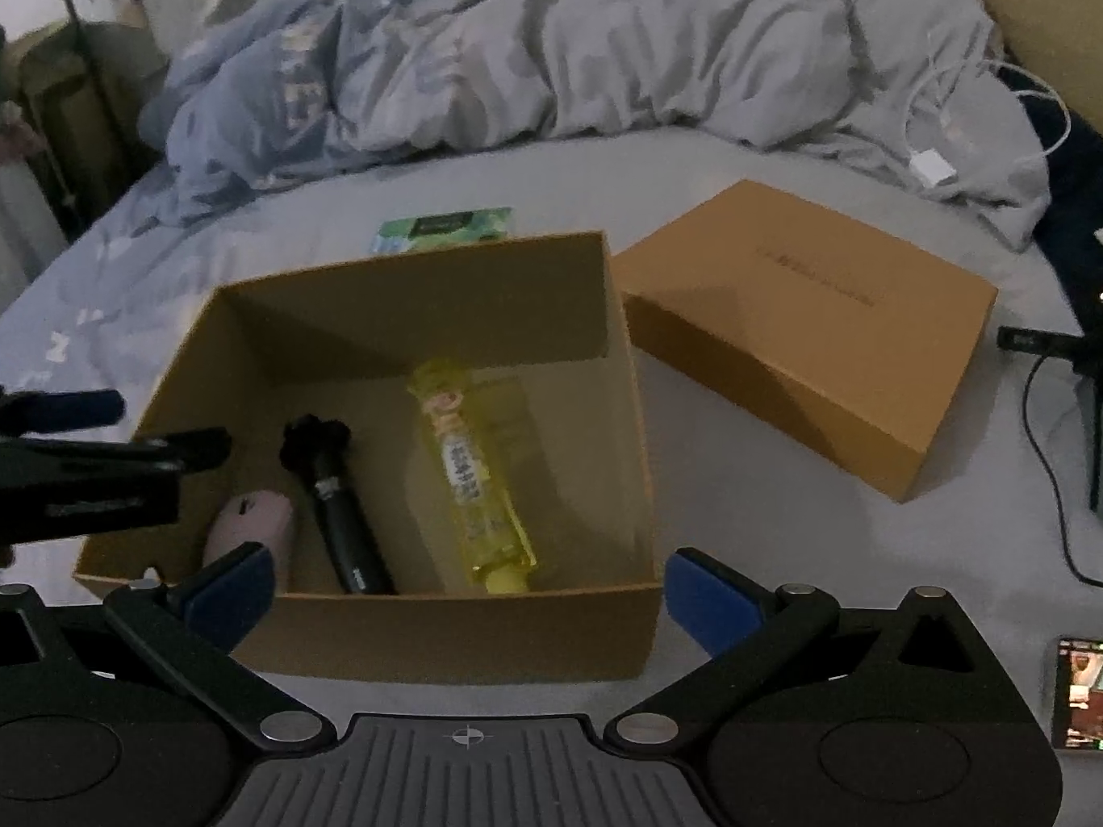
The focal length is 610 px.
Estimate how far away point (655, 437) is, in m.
0.411
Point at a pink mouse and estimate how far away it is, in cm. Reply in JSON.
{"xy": [252, 523], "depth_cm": 37.9}
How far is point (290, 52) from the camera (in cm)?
84.1
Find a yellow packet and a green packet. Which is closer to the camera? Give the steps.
Yellow packet: at (477, 470), depth ≈ 37.3 cm
Green packet: at (444, 227), depth ≈ 55.7 cm
Comparison: 37.3 < 55.7
Answer: yellow packet
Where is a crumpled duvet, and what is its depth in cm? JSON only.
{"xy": [557, 42], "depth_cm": 78.5}
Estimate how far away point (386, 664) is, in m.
0.297
